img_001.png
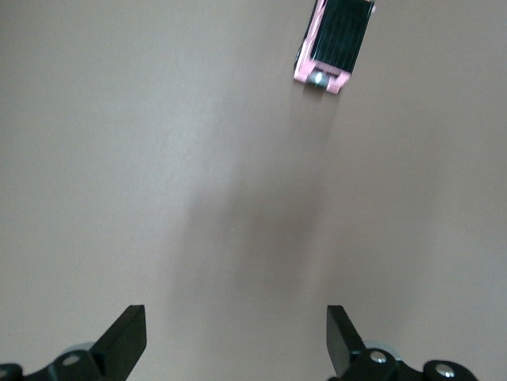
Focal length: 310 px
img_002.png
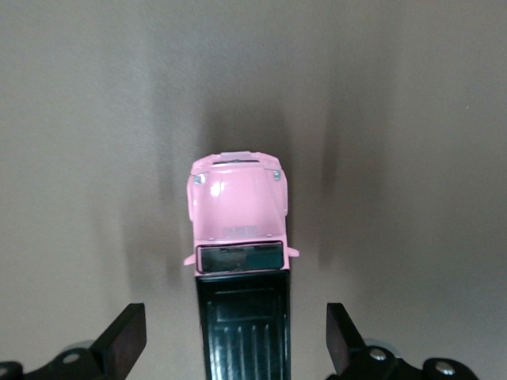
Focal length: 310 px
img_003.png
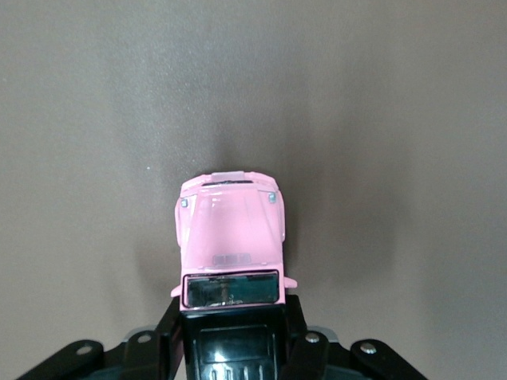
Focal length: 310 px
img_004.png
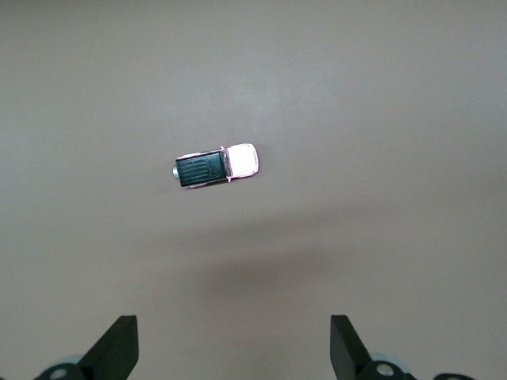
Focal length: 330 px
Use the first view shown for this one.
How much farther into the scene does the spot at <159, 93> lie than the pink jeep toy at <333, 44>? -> 2.5 inches.
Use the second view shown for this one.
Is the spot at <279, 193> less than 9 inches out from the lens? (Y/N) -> Y.
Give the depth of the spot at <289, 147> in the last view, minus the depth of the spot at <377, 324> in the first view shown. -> 7.0 inches.
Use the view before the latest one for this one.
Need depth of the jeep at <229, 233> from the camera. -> 5.2 inches.
